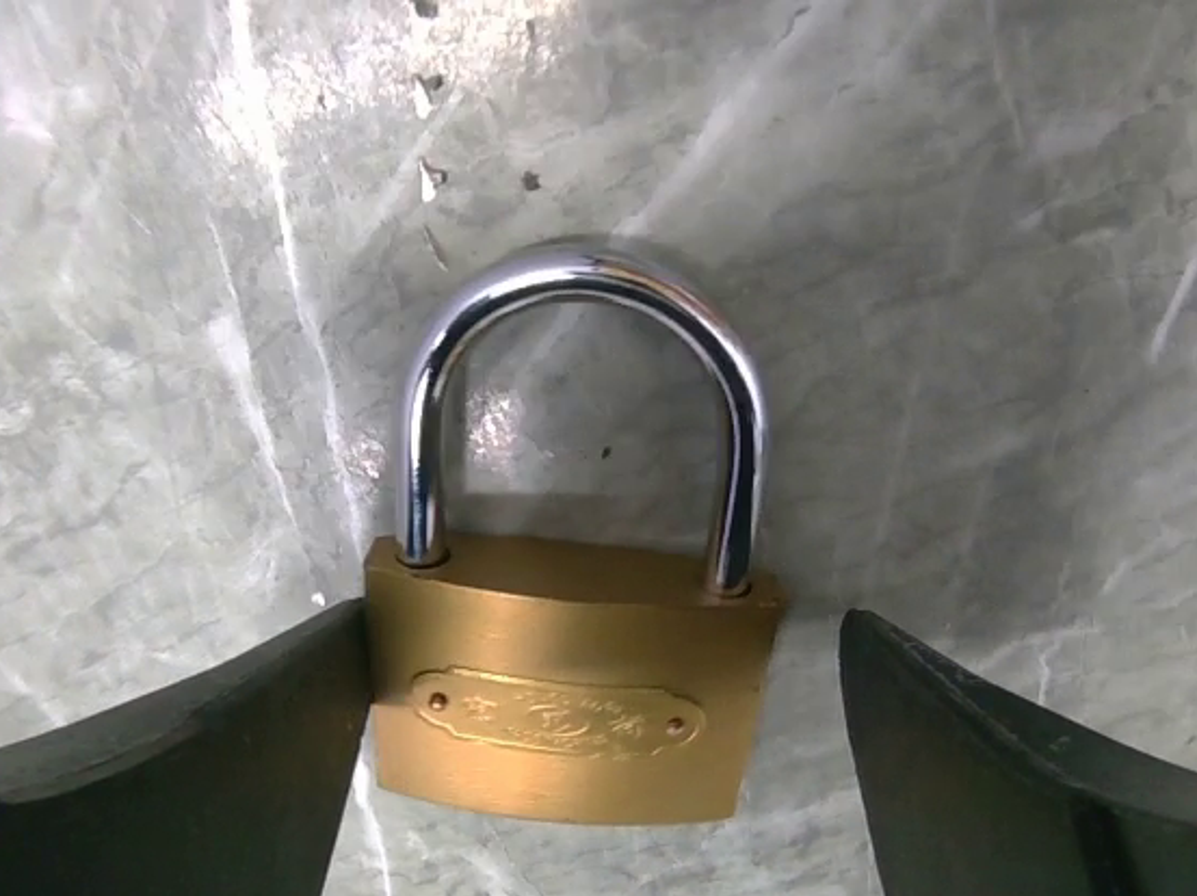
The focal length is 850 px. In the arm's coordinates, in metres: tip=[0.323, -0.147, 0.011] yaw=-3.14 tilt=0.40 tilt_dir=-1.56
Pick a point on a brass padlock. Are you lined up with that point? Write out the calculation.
Brass padlock: pixel (563, 680)
Spot straight below the gripper: (610, 625)
Error right in the picture: about -0.007 m
Error up in the picture: about -0.002 m
Picture right, in the arm's axes = (cos(yaw), sin(yaw)) = (cos(-3.14), sin(-3.14)) = (-1.000, -0.002)
Picture up, in the arm's axes = (-sin(yaw), cos(yaw)) = (0.002, -1.000)
Move = error right * picture right + error up * picture up = -0.007 * (-1.000, -0.002) + (-0.002) * (0.002, -1.000) = (0.007, 0.002) m
New position = tip + move = (0.323, -0.147) + (0.007, 0.002) = (0.330, -0.145) m
Distance to move = sqrt(0.007^2 + 0.002^2) = 0.007 m
Lined up (within 0.02 m)? 0.007 < 0.02, so yes
